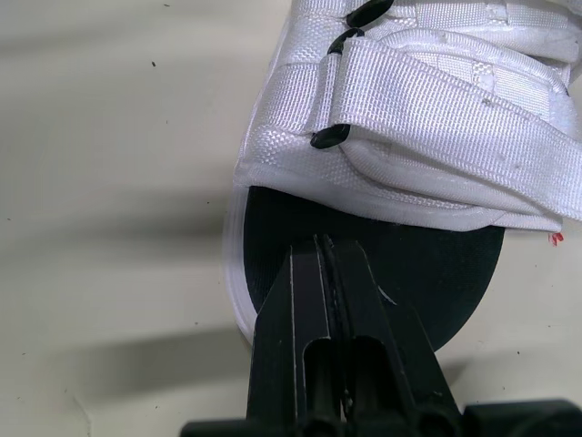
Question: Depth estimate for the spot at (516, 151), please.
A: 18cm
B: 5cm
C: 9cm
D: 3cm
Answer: C

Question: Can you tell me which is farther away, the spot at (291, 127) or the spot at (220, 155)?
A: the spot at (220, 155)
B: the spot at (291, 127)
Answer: A

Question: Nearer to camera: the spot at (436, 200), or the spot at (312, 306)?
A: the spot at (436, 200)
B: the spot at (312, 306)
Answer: B

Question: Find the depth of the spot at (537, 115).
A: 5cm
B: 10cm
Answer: B

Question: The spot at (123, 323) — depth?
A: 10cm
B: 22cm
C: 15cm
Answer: A

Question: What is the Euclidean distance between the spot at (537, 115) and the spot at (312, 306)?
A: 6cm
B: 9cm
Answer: B

